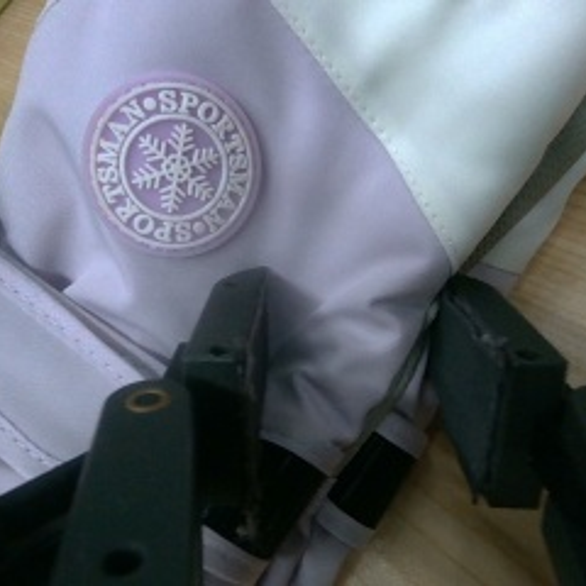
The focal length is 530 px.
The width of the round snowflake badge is 3 cm.
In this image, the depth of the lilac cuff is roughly 9 cm.
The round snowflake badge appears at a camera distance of 9 cm.
